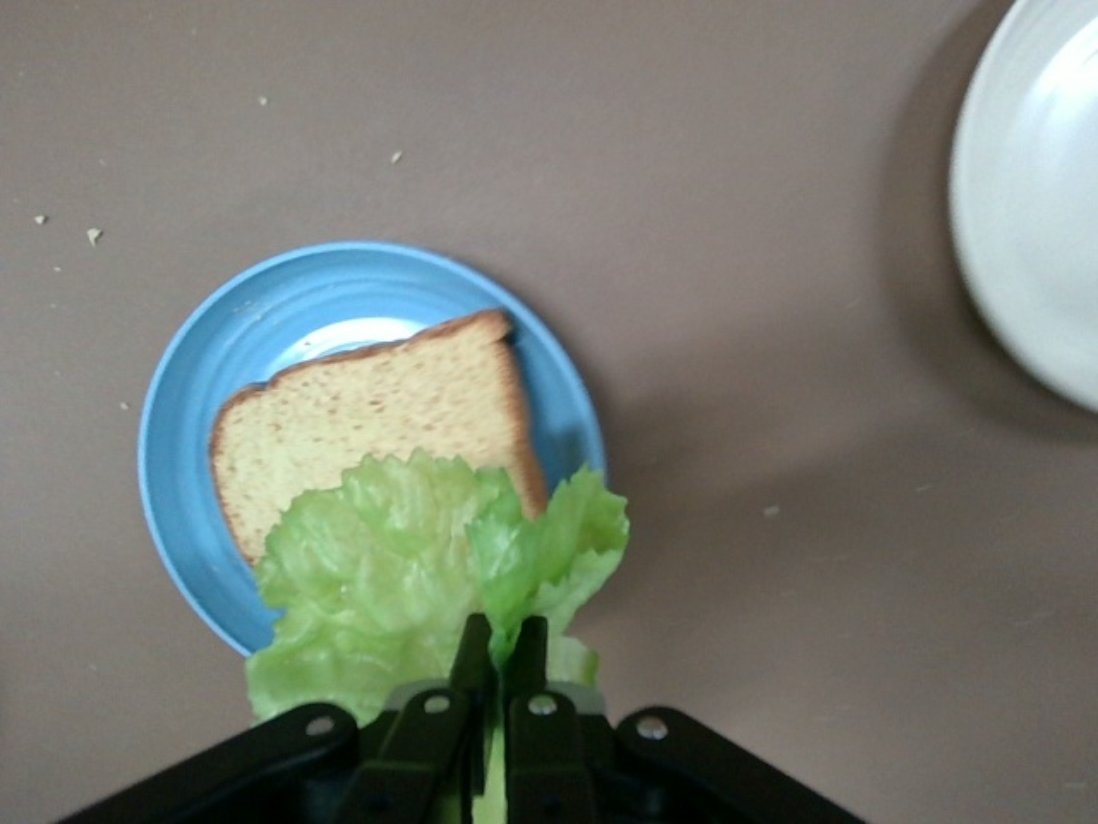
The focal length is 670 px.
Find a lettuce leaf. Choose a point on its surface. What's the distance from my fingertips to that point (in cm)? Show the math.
Where the fingertips would meet: at (509, 656), depth: about 16.4 cm
Lettuce leaf: at (380, 562), depth: about 17.1 cm
Forward = object depth - fingertip depth = 17.1 - 16.4 = 0.7 cm
Right of the fingertips: about -3.4 cm
Down from the fingertips: about -2.2 cm
Total distance = sqrt(forward^2 + right^2 + down^2) = sqrt(0.7^2 + (-3.4)^2 + (-2.2)^2) = 4.1 cm
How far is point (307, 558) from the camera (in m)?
0.177
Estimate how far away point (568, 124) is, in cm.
27.9
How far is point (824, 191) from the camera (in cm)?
27.4
